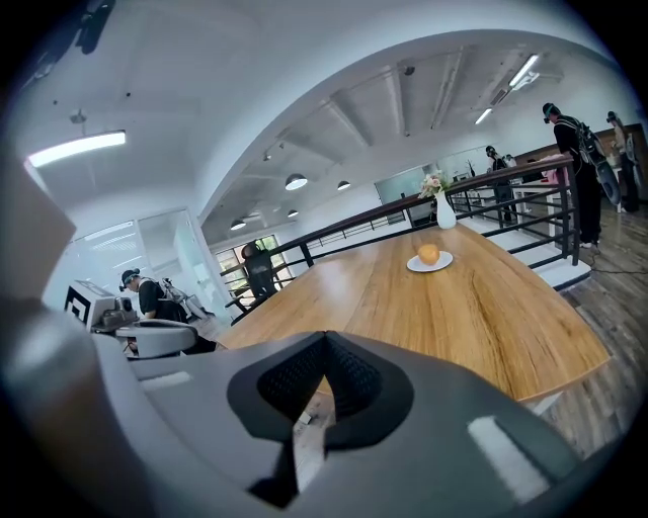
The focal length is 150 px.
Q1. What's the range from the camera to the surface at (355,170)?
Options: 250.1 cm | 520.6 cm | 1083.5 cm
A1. 520.6 cm

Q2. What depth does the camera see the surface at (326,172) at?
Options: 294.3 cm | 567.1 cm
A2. 567.1 cm

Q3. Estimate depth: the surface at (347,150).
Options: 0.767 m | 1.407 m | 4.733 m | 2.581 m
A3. 4.733 m

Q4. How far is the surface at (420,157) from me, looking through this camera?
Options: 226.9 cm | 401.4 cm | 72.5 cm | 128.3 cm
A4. 401.4 cm

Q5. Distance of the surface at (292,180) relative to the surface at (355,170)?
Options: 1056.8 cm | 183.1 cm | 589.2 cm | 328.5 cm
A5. 328.5 cm

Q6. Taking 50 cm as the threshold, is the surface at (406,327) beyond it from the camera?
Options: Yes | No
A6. No

